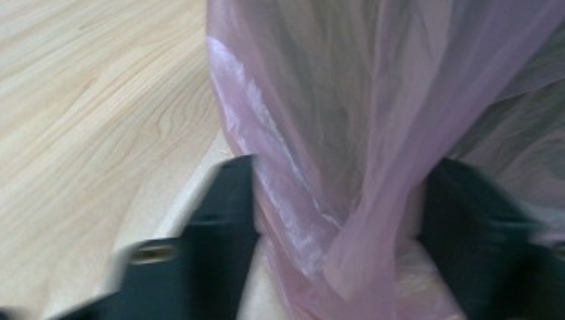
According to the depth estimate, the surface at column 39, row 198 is twenty-one centimetres from the camera.
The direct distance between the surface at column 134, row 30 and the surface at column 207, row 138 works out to fourteen centimetres.
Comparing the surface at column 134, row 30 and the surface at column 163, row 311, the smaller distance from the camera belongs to the surface at column 163, row 311.
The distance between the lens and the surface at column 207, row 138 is twenty-three centimetres.
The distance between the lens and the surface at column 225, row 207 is eight centimetres.
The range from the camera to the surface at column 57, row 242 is nineteen centimetres.
